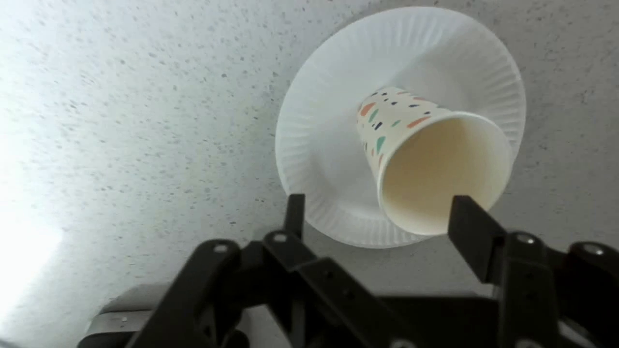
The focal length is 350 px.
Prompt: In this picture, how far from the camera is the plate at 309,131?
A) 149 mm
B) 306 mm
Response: B

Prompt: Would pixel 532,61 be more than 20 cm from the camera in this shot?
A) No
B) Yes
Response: B

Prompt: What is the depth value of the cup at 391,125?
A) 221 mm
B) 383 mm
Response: A

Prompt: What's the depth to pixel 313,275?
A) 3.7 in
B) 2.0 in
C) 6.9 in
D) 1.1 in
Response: A

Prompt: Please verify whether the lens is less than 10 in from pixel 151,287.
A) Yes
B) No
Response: B

